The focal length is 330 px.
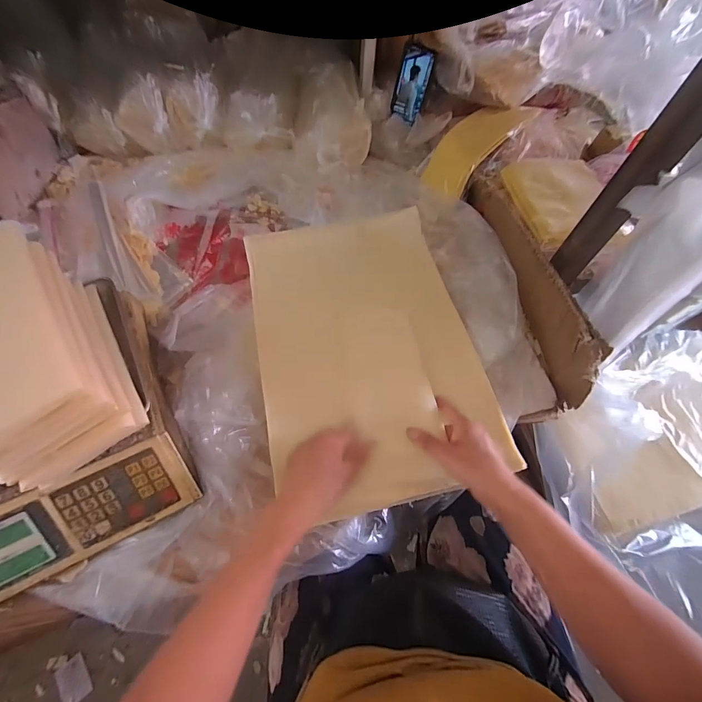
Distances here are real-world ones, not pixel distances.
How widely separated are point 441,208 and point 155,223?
22.74 inches

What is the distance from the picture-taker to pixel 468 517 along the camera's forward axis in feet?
1.49

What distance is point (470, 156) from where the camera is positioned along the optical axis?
68.8 centimetres

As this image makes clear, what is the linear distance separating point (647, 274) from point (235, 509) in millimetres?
554

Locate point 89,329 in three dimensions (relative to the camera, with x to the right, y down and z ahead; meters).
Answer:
(-0.310, -0.026, 0.389)

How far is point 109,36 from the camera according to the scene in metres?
0.80

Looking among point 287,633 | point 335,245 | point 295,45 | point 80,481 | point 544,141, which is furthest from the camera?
point 295,45

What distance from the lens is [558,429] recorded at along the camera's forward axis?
0.62m

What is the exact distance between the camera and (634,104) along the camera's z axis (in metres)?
0.62

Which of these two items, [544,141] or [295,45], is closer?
[544,141]

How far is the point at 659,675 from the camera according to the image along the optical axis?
0.24m

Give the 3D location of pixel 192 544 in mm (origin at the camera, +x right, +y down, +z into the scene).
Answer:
(-189, 231, 392)

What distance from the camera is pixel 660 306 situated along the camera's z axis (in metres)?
0.36

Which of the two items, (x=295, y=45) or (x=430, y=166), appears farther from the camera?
(x=295, y=45)

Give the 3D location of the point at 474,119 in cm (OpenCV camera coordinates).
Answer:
(26.9, -50.7, 71.9)

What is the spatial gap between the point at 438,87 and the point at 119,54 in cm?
76.2

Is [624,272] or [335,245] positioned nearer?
[624,272]

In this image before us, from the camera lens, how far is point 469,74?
660mm

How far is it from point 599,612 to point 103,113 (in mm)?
1080

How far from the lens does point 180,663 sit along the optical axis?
26.1cm

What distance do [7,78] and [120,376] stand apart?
0.73 m

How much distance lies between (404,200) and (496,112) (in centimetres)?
27.1

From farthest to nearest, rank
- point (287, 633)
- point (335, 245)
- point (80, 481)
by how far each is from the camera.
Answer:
1. point (335, 245)
2. point (287, 633)
3. point (80, 481)
